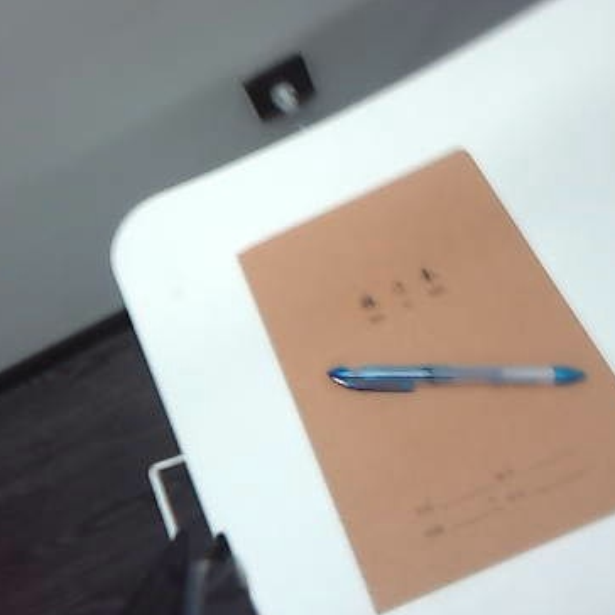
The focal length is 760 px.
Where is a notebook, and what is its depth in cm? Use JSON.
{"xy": [396, 441], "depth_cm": 45.6}
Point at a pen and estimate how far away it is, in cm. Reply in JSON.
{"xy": [457, 375], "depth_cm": 46.1}
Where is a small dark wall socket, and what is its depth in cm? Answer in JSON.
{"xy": [279, 90], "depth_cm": 102.1}
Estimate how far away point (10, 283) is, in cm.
112.6
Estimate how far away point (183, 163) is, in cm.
106.9
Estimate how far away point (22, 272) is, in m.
1.119
